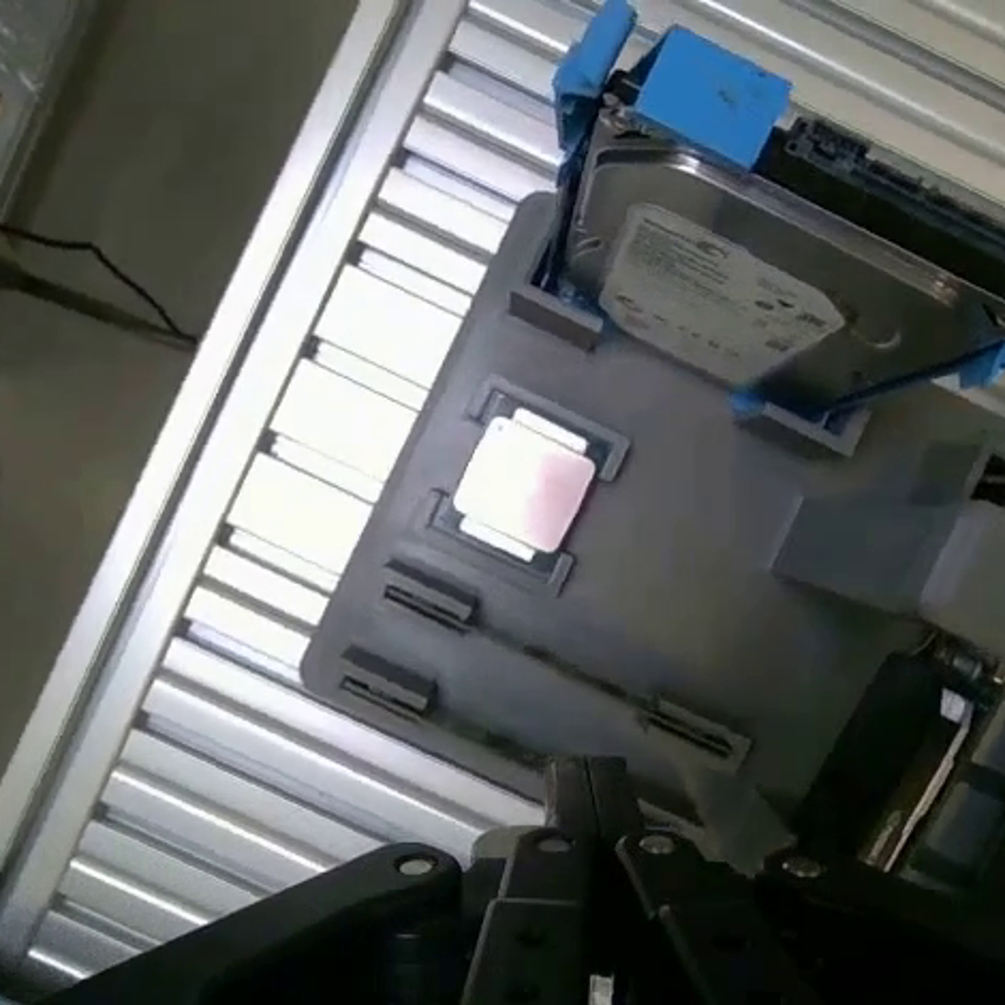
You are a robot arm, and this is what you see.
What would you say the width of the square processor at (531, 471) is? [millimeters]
~43mm

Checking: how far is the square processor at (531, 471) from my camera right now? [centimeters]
~30.1cm

